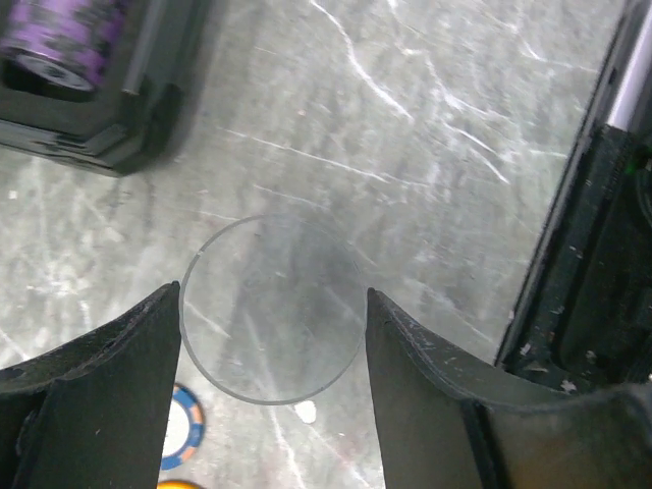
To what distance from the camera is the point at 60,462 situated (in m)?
0.066

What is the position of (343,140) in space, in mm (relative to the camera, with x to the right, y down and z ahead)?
(8, -52, 220)

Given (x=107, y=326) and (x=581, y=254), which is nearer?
(x=107, y=326)

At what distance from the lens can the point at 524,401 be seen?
62 mm

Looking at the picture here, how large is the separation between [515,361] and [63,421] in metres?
0.196

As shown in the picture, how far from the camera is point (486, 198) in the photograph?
21.9cm

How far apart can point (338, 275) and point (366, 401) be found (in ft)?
0.198

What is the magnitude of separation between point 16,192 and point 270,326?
14.6 cm

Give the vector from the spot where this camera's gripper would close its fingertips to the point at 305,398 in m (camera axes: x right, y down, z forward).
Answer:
(0.007, 0.054, 0.057)

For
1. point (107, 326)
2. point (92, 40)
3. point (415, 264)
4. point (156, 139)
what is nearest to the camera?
point (107, 326)

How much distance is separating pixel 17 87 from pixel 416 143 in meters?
0.177

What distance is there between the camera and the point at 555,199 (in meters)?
0.220

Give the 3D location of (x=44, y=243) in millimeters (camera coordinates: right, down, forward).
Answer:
(-141, 0, 210)

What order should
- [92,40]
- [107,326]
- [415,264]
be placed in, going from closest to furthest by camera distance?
[107,326] → [92,40] → [415,264]

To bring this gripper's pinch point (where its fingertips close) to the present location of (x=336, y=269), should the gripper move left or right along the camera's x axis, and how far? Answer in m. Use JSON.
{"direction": "right", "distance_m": 0.021}

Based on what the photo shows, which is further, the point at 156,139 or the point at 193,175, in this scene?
the point at 193,175

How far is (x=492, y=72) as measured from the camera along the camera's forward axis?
0.741 ft

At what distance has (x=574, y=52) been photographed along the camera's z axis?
0.229 meters

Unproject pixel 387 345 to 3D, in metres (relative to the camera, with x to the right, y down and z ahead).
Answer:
(0.016, 0.026, 0.116)

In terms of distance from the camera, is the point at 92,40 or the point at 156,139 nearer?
the point at 92,40

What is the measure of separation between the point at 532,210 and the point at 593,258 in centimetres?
3.4

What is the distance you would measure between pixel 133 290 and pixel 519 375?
0.614 ft

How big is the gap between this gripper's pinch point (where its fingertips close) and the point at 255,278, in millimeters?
65

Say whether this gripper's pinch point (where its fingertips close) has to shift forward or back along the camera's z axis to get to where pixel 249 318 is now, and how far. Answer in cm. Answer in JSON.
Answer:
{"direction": "forward", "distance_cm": 6.0}

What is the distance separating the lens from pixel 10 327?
0.205 metres

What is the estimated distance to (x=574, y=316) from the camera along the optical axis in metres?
0.207

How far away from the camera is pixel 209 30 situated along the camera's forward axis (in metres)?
0.224
